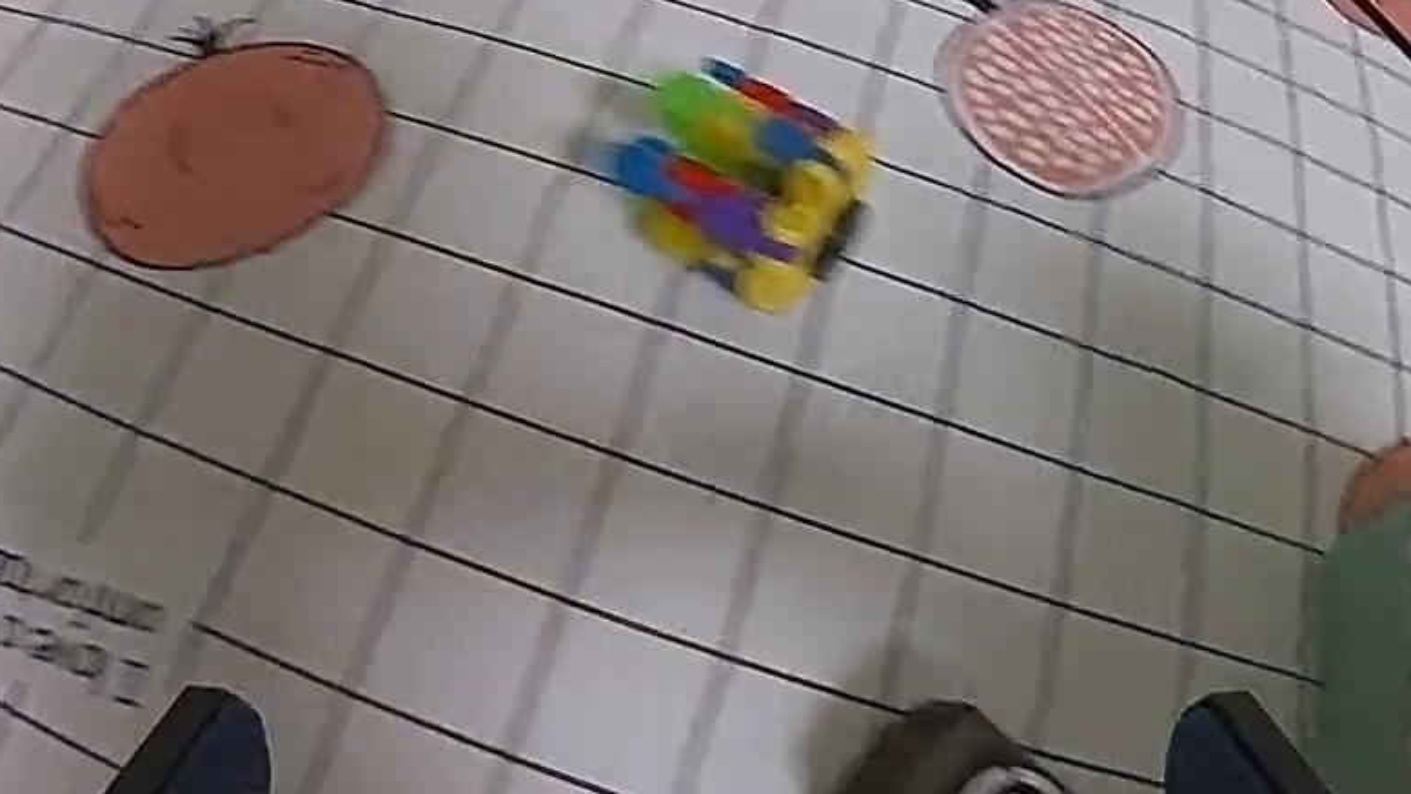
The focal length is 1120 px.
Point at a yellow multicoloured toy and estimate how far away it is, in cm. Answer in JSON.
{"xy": [750, 184], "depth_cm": 19.9}
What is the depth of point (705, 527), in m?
0.200
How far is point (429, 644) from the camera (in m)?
0.183
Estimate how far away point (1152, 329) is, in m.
0.234
